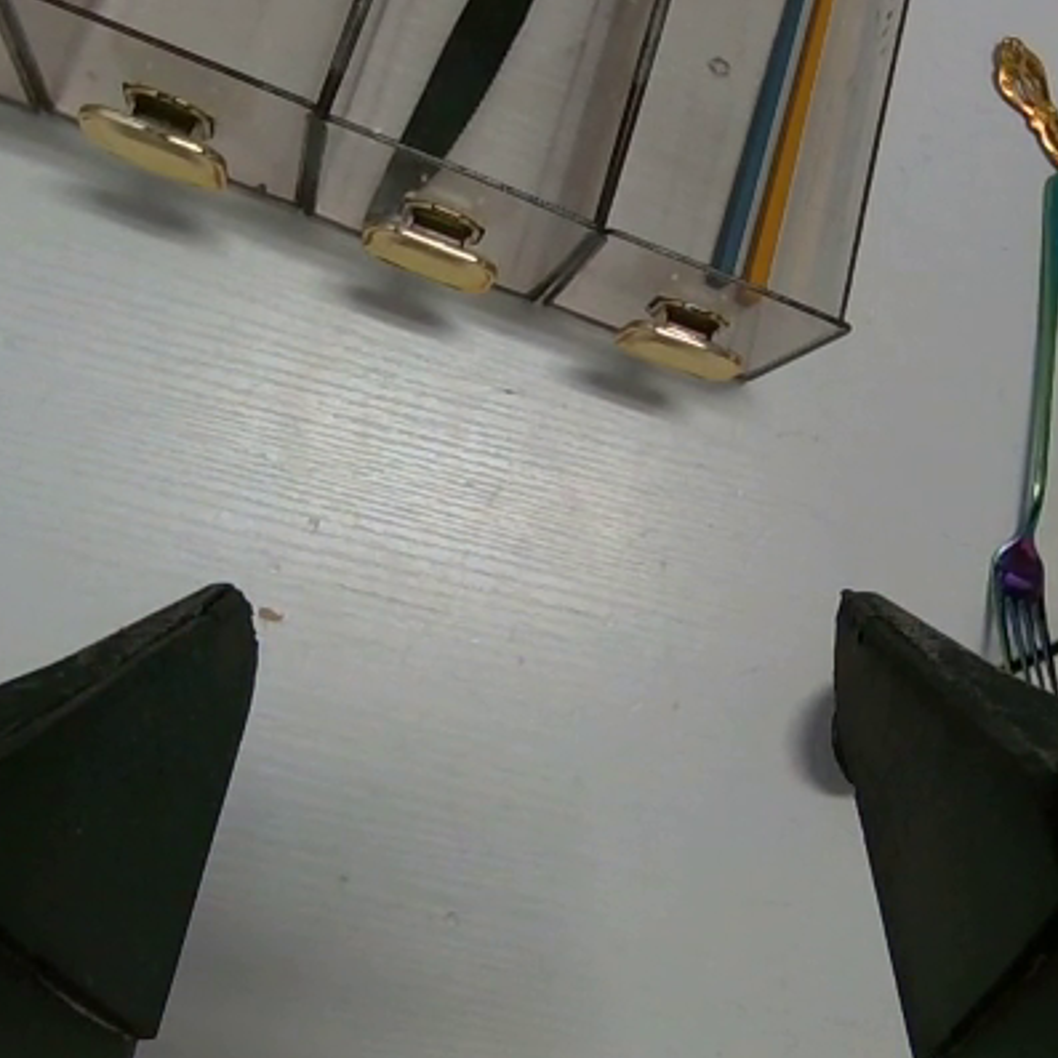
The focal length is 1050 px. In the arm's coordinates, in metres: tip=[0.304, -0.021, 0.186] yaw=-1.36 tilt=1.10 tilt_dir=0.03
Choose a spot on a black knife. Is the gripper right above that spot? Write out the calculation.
Black knife: at (499, 6)
Where the gripper would land: (365, 653)
Error right in the picture ≈ 0.034 m
Error up in the picture ≈ 0.218 m
Picture right, in the arm's axes = (cos(yaw), sin(yaw)) = (cos(-1.36), sin(-1.36)) = (0.209, -0.978)
Picture up, in the arm's axes = (-sin(yaw), cos(yaw)) = (0.978, 0.209)
Move = error right · picture right + error up · picture up = 0.034 · (0.209, -0.978) + 0.218 · (0.978, 0.209) = (0.220, 0.012) m
Target = tip + move = (0.304, -0.021) + (0.220, 0.012) = (0.524, -0.009) m
Length of the move = √(0.220² + 0.012²) = 0.220 m
Lined up (within 0.02 m)? 0.220 ≥ 0.02, so no
